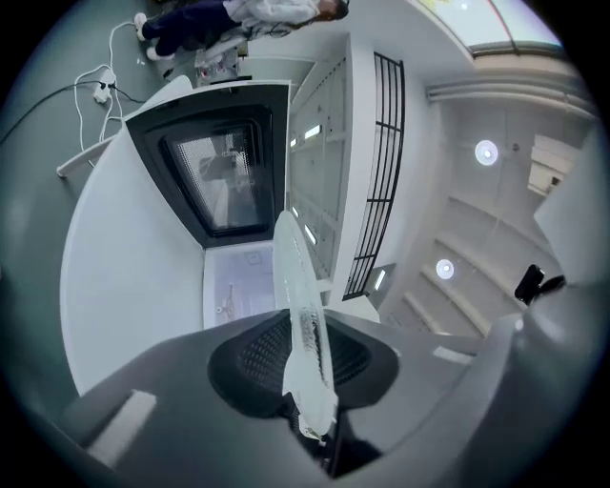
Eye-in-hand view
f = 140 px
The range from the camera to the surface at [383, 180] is 260.1 cm.
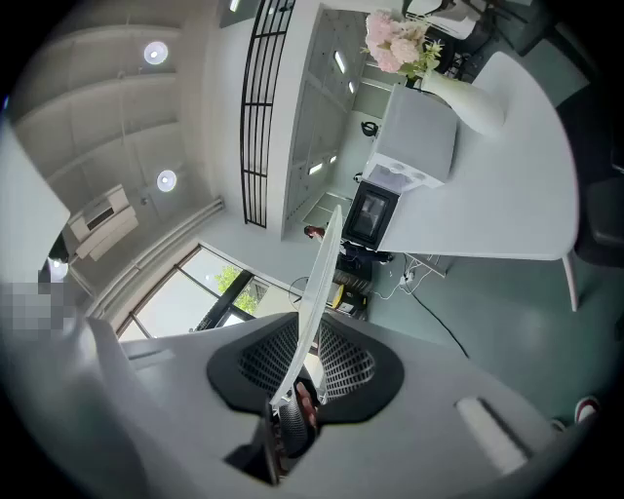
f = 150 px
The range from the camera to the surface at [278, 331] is 8.0 cm.
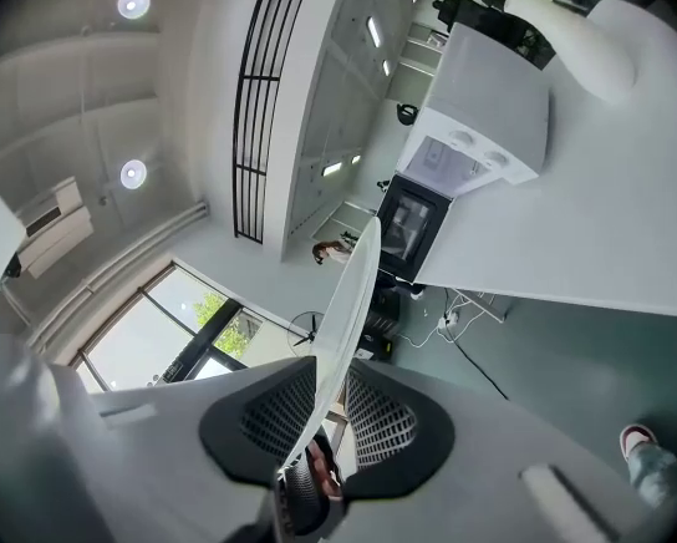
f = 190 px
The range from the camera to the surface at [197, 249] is 318.9 cm.
